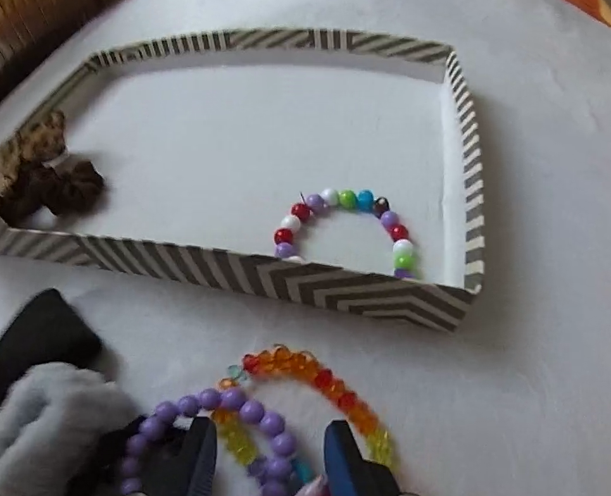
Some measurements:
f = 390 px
How far is point (82, 157) from where the picture was taken? Answer in centimeters. No need to be exact.
26 cm
What's the range from the camera to point (485, 242)? Answer in centimeters. No need to be exact.
19 cm
What's the z-distance of the striped tray at pixel (470, 164) from the camera? Answer in centimeters. No need to be exact.
18 cm
Please report the distance between the lens and point (408, 117). Answer in centimeters. No need to be exact.
25 cm
How far from the camera would you say point (245, 93) is? Answer in centimeters. No need to be exact.
28 cm
How much greater is the camera distance to point (321, 208) than to point (318, 455)? Answer in centimeters. No need to be exact.
7 cm
From the camera, how far is point (0, 193)? Answer in centimeters. No need to be exact.
21 cm
